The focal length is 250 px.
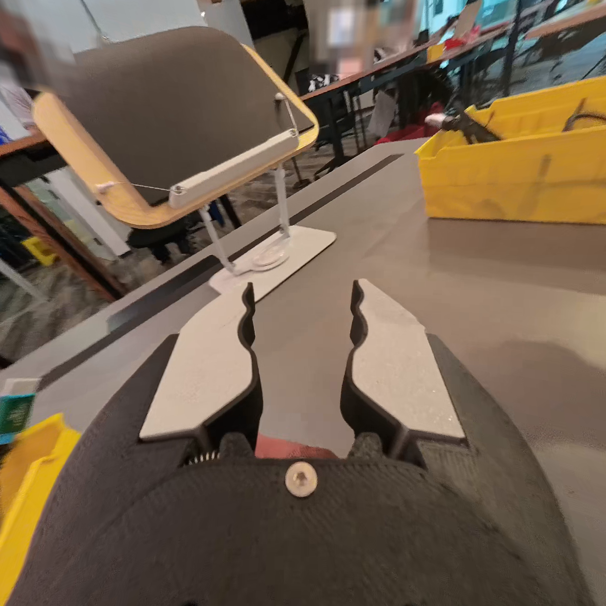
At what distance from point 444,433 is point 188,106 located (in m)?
0.478

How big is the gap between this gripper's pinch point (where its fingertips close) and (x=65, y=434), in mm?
210

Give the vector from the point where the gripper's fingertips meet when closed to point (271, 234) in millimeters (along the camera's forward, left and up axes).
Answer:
(437, 73, 145)

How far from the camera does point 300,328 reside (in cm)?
32.3

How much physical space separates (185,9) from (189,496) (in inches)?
214.33

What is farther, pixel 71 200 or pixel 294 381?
pixel 71 200

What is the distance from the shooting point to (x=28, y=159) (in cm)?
114.6

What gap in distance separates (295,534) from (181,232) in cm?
180.1

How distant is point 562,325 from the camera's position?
0.719 feet

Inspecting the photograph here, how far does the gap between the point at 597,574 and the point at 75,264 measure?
116.37 inches

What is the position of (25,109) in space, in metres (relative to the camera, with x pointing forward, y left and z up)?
(1.782, 1.945, 1.359)

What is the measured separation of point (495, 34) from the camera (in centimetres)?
267.1

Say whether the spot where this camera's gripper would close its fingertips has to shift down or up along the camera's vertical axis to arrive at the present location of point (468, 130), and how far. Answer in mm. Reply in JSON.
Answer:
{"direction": "up", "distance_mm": 233}

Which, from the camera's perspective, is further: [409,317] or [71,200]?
[71,200]

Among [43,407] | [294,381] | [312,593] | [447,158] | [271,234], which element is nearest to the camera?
[312,593]

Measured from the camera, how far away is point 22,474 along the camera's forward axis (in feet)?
0.624

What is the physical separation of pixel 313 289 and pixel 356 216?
0.224 m

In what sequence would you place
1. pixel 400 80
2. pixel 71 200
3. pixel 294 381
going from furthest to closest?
pixel 71 200, pixel 400 80, pixel 294 381

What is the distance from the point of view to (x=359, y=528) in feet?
0.140

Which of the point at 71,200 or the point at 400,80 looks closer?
the point at 400,80

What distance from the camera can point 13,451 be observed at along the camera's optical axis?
184 mm

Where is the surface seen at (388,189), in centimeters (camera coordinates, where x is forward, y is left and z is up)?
(55.5, -18.6, 24.8)

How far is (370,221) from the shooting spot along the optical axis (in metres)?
0.474

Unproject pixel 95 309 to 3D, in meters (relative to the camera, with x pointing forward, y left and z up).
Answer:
(2.428, 1.979, -0.065)

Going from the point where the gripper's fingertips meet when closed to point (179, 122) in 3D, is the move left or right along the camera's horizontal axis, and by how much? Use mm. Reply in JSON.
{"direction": "left", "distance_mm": 171}

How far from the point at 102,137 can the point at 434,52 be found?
3.431 meters

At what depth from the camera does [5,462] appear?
18.3 centimetres
